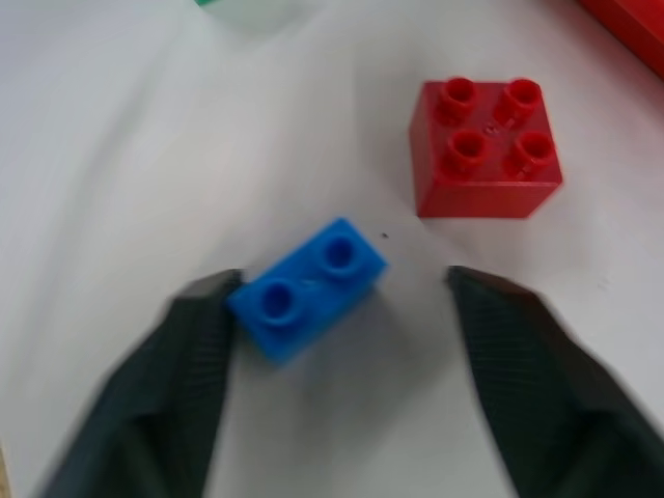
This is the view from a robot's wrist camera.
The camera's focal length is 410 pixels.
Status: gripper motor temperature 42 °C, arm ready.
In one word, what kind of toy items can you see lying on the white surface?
Blocks
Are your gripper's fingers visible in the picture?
Yes, both are.
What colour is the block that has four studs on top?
The block with four studs is red.
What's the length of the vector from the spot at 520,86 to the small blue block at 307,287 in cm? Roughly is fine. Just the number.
7
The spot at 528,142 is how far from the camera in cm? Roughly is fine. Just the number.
10
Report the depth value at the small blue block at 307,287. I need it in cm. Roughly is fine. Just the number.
9
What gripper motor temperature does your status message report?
42 °C
